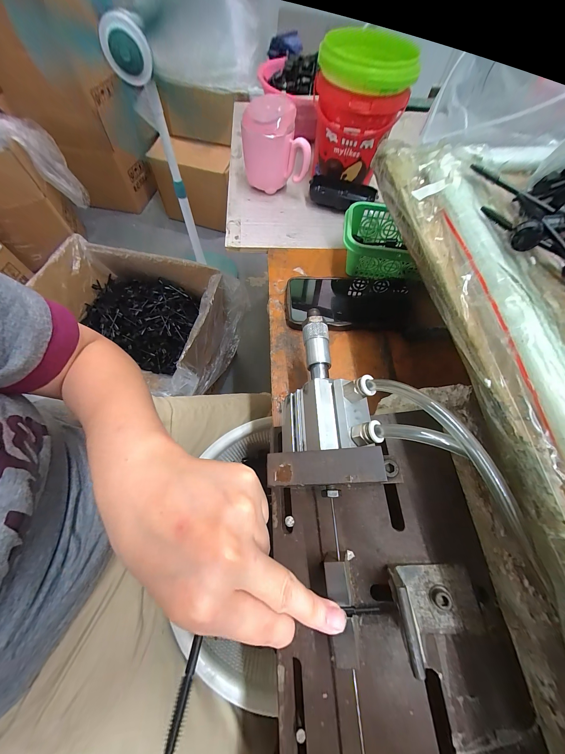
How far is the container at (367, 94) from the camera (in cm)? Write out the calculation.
Opposite edges: (376, 27), (344, 180)
Physical span ≈ 23.5 cm
Span in the image = √((376 - 344)² + (180 - 27)²) = 156 px
Focal length ≈ 250 px
Depth = focal length · physical span / span in the image = 250 · 23.5 / 156 = 37.7 cm
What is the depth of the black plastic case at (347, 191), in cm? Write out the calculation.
Opposite edges: (309, 185), (374, 201)
Physical span ≈ 11.2 cm
Span in the image = √((374 - 309)² + (201 - 185)²) = 67 px
Depth = focal length · physical span / span in the image = 250 · 11.2 / 67 = 41.8 cm
